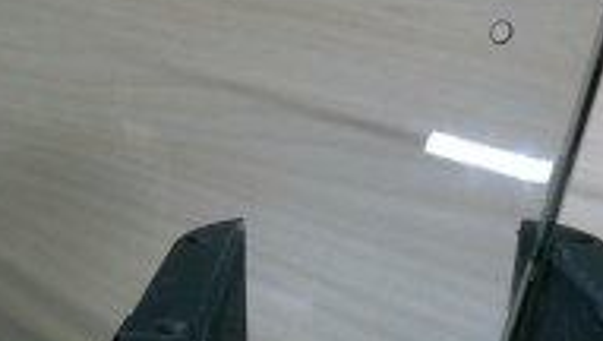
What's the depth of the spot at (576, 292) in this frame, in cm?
About 8.2 cm.
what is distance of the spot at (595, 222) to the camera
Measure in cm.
About 20.2 cm.
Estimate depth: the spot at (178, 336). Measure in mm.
Estimated at 71 mm.
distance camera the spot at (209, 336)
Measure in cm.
Somewhere near 7.4 cm.
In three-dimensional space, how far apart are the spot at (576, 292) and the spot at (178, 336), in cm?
Somewhere around 4.8 cm.
